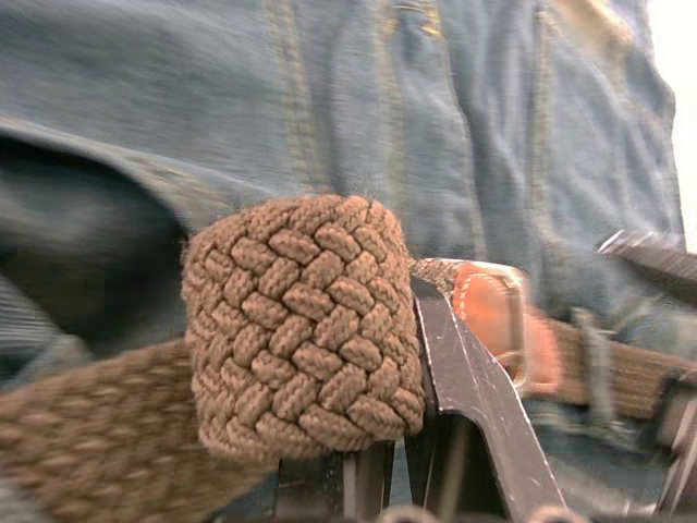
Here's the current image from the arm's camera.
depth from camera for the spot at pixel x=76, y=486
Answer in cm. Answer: 6.5 cm
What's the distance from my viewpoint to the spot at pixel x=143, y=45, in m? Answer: 0.125 m
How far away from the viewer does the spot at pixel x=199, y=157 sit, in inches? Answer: 5.0 in
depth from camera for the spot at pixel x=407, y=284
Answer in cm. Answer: 7.0 cm
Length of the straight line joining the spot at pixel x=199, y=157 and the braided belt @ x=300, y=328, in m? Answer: 0.088 m
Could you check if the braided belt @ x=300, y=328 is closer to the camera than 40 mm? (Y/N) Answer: N
